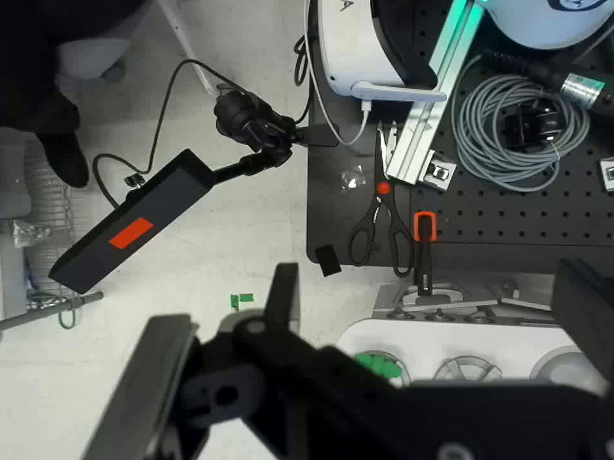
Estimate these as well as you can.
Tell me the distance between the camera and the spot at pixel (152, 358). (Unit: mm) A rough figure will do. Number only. 104
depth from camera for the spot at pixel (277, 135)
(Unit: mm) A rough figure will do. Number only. 570
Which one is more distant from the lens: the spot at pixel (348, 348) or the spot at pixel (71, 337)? spot at pixel (71, 337)
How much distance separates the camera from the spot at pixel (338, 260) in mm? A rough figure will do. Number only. 634
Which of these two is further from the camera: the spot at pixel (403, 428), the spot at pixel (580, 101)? spot at pixel (580, 101)
